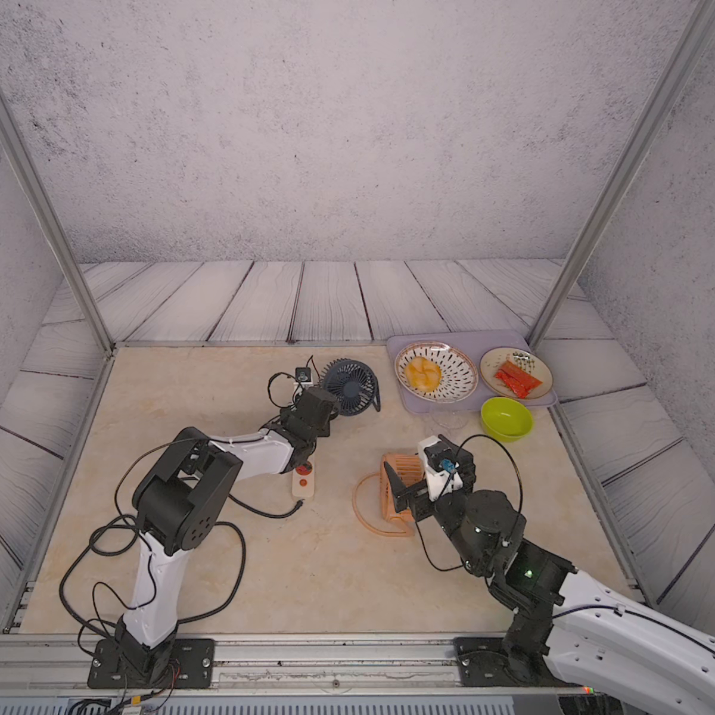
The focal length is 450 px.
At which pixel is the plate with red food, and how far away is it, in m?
(510, 372), 1.131 m
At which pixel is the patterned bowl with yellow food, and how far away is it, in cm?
(437, 372), 113.2 cm
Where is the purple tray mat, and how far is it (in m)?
(479, 395), 1.087 m
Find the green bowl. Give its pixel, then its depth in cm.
(503, 419), 104.0 cm
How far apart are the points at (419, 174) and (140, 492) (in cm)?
80.3
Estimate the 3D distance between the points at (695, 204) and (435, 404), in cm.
59.6
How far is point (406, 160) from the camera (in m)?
0.90
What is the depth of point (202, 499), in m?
0.53
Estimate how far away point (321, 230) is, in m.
1.02
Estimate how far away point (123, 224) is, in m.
1.01
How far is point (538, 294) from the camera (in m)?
1.16
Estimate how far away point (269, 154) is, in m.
0.90
